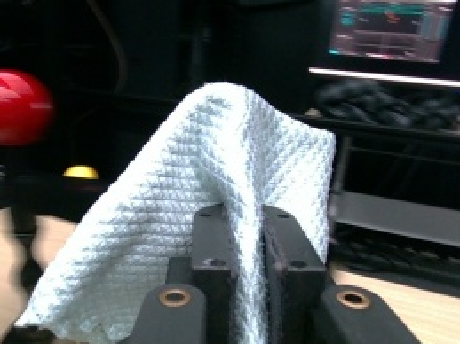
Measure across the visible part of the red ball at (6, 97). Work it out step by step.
Physical size: about 2.8 cm
Endpoints: (6, 70), (6, 144)
Size in pixels = 144 - 70 = 74 px
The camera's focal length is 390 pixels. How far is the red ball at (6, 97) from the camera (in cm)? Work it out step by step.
Distance = focal length * physical size / size in pixels = 390 * 2.8 / 74 = 14.8 cm
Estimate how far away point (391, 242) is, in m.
1.971
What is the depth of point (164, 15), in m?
1.262
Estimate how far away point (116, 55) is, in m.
1.343
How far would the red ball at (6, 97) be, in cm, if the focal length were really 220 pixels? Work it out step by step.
Distance = focal length * physical size / size in pixels = 220 * 2.8 / 74 = 8.3 cm
